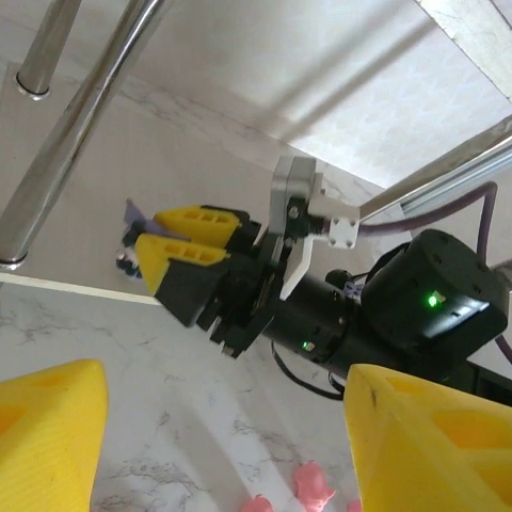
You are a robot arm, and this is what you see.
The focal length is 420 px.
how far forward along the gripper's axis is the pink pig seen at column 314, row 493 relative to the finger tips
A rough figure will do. 7 in.
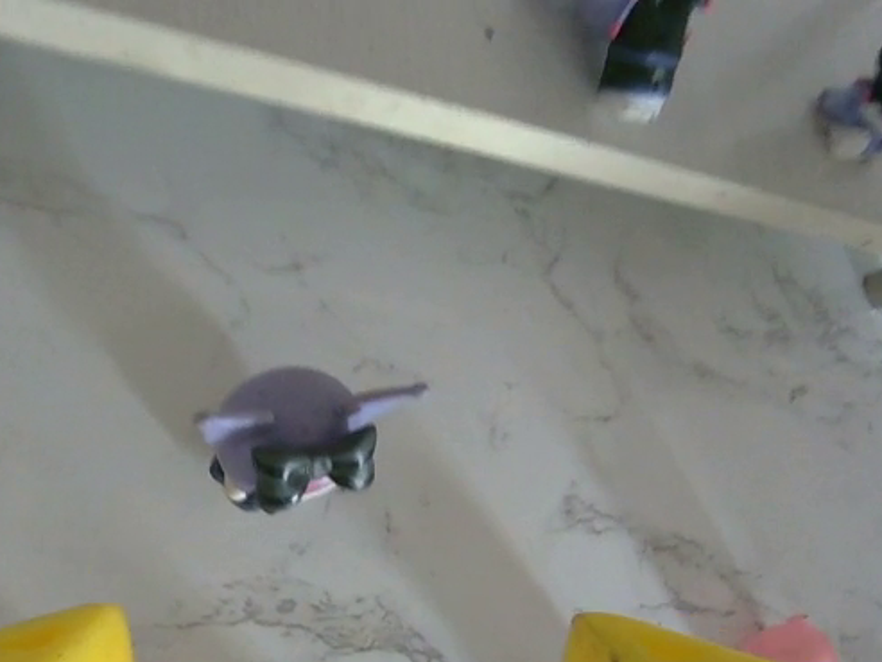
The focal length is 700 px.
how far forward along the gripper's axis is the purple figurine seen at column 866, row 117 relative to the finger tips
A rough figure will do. 8 in.
